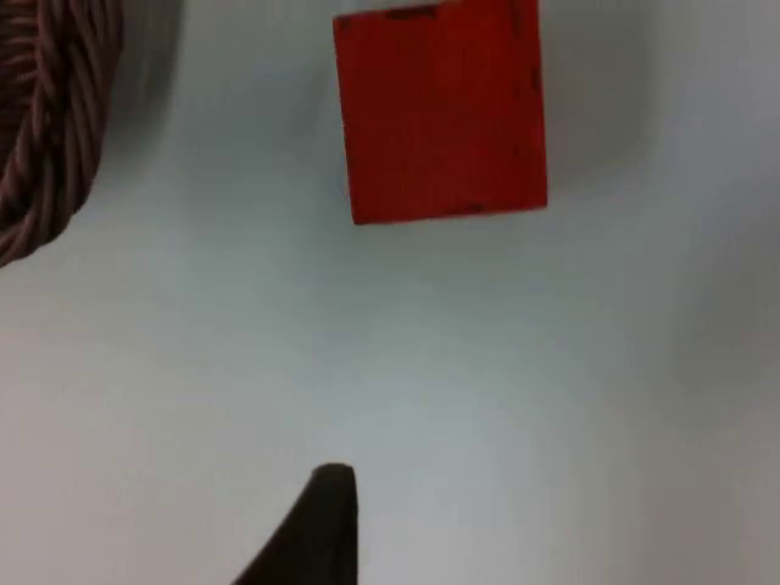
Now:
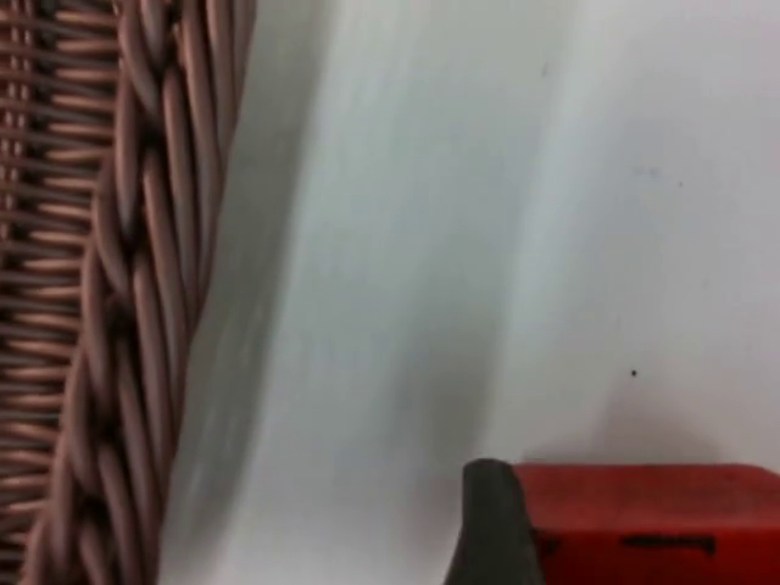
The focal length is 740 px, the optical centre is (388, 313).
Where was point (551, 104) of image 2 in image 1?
out of view
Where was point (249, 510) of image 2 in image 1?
[190, 85]
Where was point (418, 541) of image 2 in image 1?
[307, 99]
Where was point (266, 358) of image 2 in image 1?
out of view
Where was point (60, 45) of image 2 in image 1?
out of view
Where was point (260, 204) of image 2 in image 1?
out of view
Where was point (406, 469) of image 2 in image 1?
[296, 48]
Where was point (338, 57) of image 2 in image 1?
out of view
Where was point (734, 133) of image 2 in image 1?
out of view
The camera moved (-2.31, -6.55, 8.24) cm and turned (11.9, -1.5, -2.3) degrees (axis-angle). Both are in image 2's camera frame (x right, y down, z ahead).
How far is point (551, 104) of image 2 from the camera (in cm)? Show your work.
In image 1: out of view, so can't triangulate
Depth ≈ 15.6 cm
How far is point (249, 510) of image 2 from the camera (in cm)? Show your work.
In image 1: (190, 85)
Lens distortion: small
With the camera's turn undone = (190, 85) rotated by (-11.9, 1.5, 2.3) degrees = (224, 239)
Shift in y = 239 - 510 = -271 px
Pixels from centre = 239 - 313 = -74 px
Depth = (focal length * move down - pixels from centre * move ahead) / shift = (740 * (-6.55) - (-74) * 8.24) / (-271) = (-4847 - (-609.76)) / (-271) = -4237.24 / (-271) = 15.6 cm
